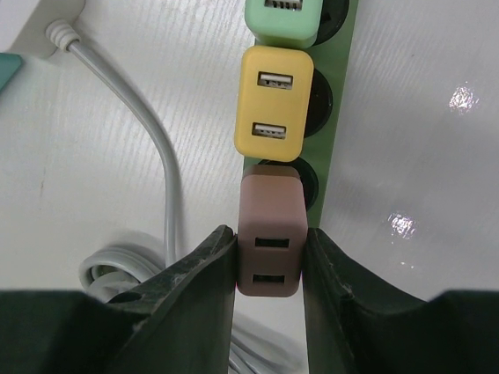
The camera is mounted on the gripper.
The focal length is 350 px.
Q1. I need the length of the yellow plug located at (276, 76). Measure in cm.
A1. 4.0 centimetres

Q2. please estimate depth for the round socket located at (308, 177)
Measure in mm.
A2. 182 millimetres

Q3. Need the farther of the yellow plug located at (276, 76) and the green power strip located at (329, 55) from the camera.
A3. the green power strip

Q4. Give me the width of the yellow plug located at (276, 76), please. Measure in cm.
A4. 2.5 centimetres

